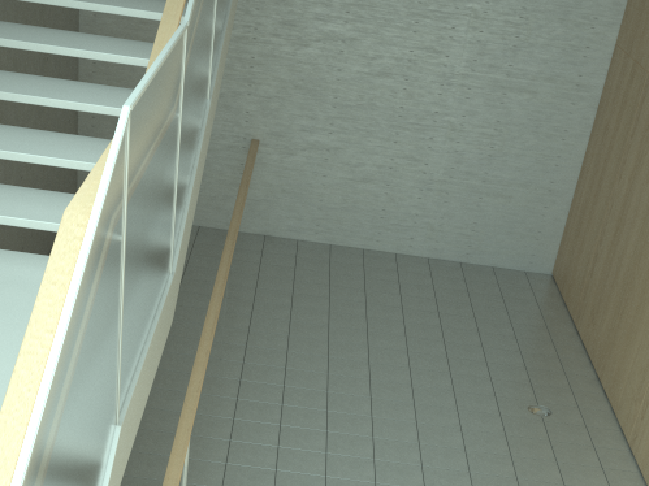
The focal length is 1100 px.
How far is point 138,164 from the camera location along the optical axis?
3.84 meters

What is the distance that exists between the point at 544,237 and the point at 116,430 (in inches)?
326

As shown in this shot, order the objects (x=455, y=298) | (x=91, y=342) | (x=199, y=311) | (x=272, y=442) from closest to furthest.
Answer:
(x=91, y=342), (x=272, y=442), (x=199, y=311), (x=455, y=298)

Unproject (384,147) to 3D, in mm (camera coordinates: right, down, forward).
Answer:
(548, -817, 11301)

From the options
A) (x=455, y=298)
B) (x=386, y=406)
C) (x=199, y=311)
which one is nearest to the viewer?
(x=386, y=406)

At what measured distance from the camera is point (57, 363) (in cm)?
261

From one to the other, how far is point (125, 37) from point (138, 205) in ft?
24.2

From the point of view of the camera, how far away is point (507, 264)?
11617mm

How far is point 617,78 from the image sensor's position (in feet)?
35.2

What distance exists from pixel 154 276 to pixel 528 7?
23.3 feet

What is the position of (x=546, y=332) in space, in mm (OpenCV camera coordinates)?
(1945, 755, 10115)

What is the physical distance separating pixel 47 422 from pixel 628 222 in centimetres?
749

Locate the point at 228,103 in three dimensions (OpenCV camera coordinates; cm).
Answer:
(-89, -119, 1120)

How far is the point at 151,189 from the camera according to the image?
168 inches

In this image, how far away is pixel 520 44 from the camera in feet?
36.2

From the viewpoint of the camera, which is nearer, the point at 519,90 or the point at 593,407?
the point at 593,407

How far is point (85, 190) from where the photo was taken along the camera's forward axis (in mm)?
3725

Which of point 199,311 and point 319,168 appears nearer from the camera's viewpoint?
point 199,311

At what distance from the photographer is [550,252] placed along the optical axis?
38.0ft

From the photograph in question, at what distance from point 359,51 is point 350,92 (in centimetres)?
34

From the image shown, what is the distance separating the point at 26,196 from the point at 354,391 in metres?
3.34

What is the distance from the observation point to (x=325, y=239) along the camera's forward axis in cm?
1155

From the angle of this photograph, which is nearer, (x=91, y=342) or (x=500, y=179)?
(x=91, y=342)
